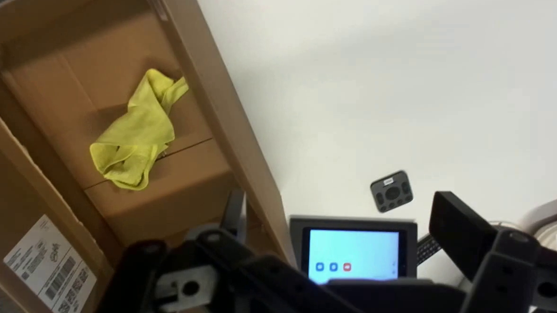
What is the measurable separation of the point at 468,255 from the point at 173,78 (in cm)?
56.1

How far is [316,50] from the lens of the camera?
24.61 inches

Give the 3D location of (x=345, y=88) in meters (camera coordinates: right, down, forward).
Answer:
(0.127, -0.130, 0.662)

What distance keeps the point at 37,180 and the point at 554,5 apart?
0.929 m

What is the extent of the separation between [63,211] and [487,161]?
0.841 metres

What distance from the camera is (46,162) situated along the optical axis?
59.7 cm

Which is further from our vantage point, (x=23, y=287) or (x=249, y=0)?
(x=249, y=0)

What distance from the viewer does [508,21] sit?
25.06 inches

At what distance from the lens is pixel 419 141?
731 millimetres

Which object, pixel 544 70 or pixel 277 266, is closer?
pixel 277 266

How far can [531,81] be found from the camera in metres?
0.696

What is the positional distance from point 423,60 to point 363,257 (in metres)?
0.449

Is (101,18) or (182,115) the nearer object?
(101,18)

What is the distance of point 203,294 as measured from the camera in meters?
0.115

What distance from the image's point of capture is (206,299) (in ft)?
0.376

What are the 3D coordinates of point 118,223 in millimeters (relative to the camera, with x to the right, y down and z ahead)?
(-338, 142, 730)

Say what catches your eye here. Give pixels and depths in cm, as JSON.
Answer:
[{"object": "yellow towel", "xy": [142, 125], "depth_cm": 57.0}]

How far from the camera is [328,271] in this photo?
2.634ft
